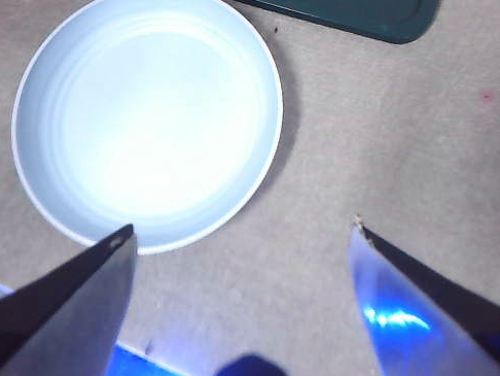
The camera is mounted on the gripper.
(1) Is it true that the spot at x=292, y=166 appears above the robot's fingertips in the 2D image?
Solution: yes
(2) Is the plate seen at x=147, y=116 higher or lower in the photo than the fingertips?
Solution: higher
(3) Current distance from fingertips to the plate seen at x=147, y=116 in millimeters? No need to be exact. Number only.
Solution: 240
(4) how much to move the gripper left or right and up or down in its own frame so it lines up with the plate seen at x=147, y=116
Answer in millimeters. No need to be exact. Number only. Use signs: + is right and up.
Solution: -73, -35
